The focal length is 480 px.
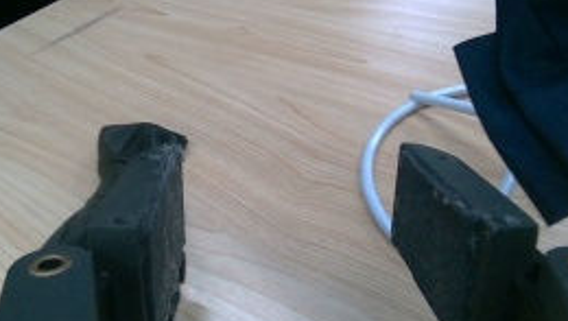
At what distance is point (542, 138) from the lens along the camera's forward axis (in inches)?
3.93

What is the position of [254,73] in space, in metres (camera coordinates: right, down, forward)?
(-0.019, -0.055, 0.300)

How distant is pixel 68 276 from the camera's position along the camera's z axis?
0.208 ft

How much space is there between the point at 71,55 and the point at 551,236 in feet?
1.06

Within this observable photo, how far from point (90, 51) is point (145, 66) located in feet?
0.19

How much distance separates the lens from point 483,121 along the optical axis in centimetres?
10.8

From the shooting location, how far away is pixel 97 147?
0.853 feet

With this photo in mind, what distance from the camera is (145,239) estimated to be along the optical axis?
71 mm

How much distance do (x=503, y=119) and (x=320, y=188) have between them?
122 mm

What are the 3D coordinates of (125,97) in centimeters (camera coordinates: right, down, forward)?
(-10.0, -4.0, 29.4)

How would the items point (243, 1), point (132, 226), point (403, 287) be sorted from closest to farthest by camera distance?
point (132, 226), point (403, 287), point (243, 1)

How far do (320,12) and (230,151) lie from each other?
158 millimetres

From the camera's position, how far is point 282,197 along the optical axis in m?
0.22

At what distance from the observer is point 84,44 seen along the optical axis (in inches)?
13.96

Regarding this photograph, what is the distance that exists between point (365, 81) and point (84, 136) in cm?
16.7

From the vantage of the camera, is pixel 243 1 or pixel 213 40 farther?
pixel 243 1

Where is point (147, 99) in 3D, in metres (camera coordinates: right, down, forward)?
(-0.085, -0.038, 0.290)

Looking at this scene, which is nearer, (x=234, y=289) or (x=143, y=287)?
(x=143, y=287)

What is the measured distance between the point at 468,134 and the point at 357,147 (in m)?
0.06

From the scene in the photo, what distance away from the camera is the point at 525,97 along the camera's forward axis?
10.2 cm

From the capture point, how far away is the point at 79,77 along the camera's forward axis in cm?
31.8

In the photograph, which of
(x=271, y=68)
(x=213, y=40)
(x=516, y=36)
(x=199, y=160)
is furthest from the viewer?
(x=213, y=40)

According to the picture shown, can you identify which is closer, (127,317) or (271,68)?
(127,317)
